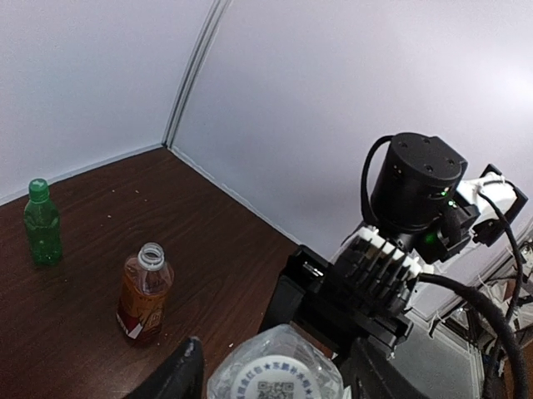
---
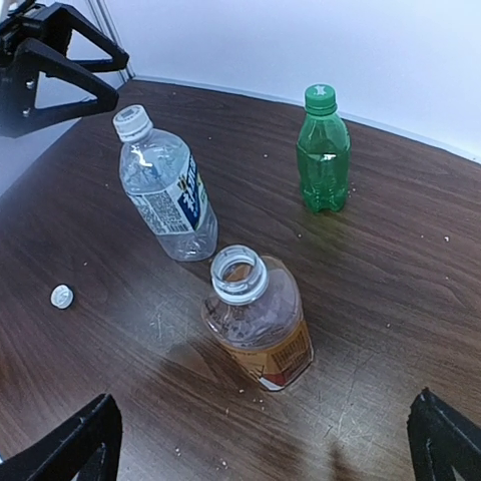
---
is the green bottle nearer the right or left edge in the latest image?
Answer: right
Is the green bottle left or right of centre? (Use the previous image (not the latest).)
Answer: left
